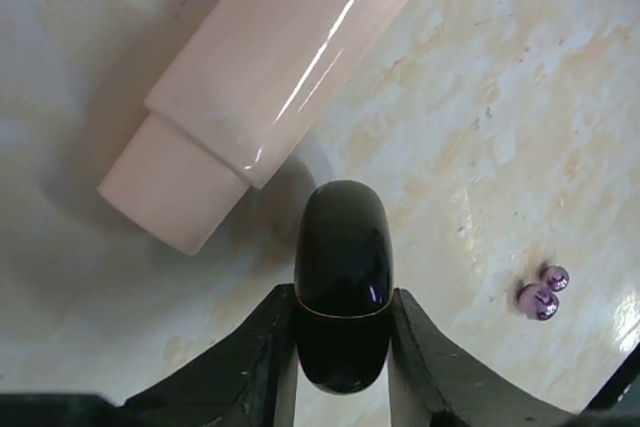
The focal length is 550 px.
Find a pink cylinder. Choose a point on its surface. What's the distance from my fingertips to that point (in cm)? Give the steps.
Where the fingertips would meet: pixel (340, 304), depth ≈ 14.9 cm
Pink cylinder: pixel (289, 45), depth ≈ 11.1 cm
Forward = object depth - fingertip depth = 11.1 - 14.9 = -3.8 cm
Right of the fingertips ≈ -1.0 cm
Down from the fingertips ≈ -5.8 cm
Distance = √(forward² + right² + down²) = √((-3.8)² + (-1.0)² + (-5.8)²) = 7.0 cm
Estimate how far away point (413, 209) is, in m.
0.193
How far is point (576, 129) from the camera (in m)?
0.242
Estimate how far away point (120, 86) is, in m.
0.119
